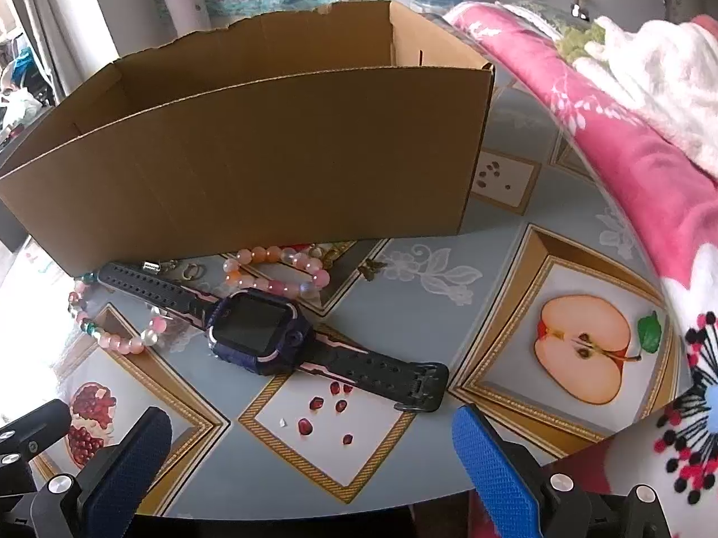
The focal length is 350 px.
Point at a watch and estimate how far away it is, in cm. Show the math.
Pixel: (254, 330)
Edges: (258, 374), (281, 296)
Apparent span = sqrt((281 - 258)**2 + (374 - 296)**2) = 81 px
True span ~ 3.8 cm
Distance = focal length * true span / apparent span = 350 * 3.8 / 81 = 16.4 cm
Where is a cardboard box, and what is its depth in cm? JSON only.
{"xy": [339, 121], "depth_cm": 12.8}
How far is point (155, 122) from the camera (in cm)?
12.2
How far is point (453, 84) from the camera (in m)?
0.107
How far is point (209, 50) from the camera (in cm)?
23.8
